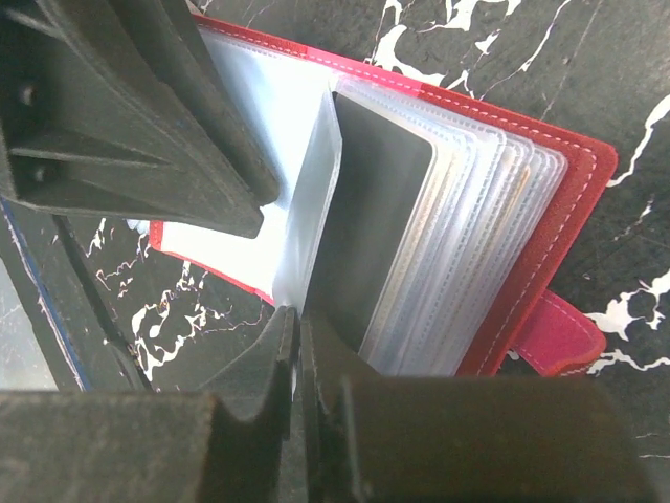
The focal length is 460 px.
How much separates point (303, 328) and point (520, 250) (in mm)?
56

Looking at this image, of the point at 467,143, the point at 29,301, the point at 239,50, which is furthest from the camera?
the point at 29,301

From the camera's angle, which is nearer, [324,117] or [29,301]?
[324,117]

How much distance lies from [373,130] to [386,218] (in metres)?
0.023

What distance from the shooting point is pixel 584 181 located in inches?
4.04

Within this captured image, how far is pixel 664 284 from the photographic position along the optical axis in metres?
0.117

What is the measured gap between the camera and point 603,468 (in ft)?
0.101

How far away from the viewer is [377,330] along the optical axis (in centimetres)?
11.9

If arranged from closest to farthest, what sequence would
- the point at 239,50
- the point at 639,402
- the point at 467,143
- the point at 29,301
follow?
the point at 467,143 → the point at 639,402 → the point at 239,50 → the point at 29,301

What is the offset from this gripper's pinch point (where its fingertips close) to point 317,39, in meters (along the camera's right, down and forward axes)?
(0.006, -0.097, 0.015)

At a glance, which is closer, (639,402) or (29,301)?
(639,402)

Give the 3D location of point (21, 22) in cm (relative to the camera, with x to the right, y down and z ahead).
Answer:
(-7.3, -5.4, 10.1)

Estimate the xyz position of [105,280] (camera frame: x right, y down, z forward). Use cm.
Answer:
(-15.6, 2.0, 29.7)

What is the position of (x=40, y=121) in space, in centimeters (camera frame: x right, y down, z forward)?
(-8.6, -3.8, 12.5)

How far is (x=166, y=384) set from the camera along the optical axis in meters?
0.270

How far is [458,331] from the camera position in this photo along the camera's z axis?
0.117 metres

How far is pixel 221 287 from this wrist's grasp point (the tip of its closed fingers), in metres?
0.086

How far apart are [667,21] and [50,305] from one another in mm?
422

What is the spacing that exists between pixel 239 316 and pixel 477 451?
0.196 metres

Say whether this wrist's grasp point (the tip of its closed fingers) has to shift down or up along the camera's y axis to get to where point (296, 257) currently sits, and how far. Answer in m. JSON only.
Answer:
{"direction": "up", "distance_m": 0.019}

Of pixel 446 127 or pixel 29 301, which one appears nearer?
pixel 446 127

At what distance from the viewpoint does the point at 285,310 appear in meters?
0.134

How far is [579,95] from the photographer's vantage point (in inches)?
4.74

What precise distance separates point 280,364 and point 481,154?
0.061m

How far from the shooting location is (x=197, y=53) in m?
0.137

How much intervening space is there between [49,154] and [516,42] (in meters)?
0.135

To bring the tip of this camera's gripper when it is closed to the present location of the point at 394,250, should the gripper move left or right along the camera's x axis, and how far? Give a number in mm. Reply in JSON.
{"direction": "right", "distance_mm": 26}
